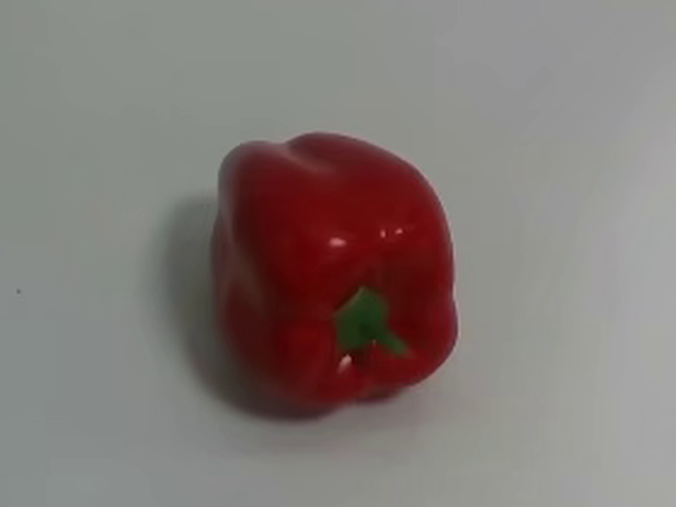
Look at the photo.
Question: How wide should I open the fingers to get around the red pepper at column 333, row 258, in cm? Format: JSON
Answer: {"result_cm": 7.2}

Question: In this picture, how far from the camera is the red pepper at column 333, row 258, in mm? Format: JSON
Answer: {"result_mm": 419}

